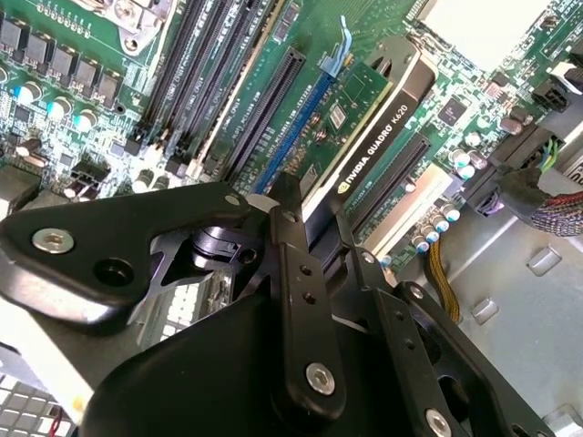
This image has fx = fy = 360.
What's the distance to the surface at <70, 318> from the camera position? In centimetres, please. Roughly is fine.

approx. 6 centimetres

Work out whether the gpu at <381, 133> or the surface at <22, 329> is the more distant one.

the gpu at <381, 133>

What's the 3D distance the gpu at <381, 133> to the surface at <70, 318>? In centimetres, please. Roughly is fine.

approx. 10 centimetres

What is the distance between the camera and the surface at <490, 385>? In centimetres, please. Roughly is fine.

approx. 9 centimetres

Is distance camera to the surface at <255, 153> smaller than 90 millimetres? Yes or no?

no

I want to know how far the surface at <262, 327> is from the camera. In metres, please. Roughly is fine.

approx. 0.08 metres

